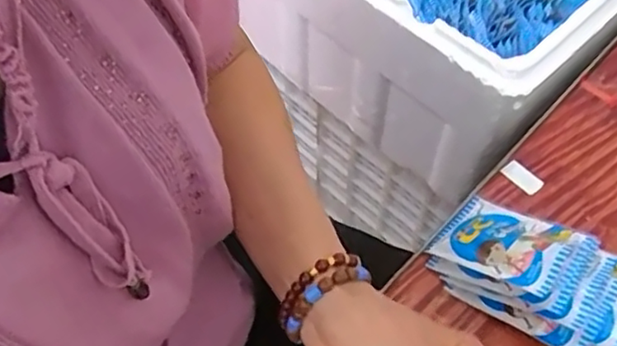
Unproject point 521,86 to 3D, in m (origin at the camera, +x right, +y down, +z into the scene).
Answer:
(0.182, -0.074, 0.525)

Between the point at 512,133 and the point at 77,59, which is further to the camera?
the point at 512,133

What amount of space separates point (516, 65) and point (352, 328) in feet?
1.038

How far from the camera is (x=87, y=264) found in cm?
28.7

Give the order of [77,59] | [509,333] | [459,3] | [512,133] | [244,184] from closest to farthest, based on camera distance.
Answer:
[77,59]
[244,184]
[509,333]
[512,133]
[459,3]

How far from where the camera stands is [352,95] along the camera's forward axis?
716 millimetres

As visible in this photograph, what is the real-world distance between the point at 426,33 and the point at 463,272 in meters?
0.228

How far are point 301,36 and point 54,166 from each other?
0.499 meters

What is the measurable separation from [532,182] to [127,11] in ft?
1.190

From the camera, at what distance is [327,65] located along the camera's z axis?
28.02 inches

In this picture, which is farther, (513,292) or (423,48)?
(423,48)

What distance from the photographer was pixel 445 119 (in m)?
0.606

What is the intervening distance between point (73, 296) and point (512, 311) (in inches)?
11.68

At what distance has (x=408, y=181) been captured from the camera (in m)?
0.863

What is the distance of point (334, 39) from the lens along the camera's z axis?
0.671m

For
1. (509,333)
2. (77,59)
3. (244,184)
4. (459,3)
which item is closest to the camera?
(77,59)

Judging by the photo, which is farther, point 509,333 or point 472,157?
point 472,157

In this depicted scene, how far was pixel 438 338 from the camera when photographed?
33.4 centimetres

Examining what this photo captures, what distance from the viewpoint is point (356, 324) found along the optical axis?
13.02 inches

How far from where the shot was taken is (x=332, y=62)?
0.701 meters

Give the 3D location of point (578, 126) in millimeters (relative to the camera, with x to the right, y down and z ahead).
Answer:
(236, -41, 536)

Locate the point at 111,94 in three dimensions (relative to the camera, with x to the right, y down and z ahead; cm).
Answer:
(-8.4, -3.4, 26.1)
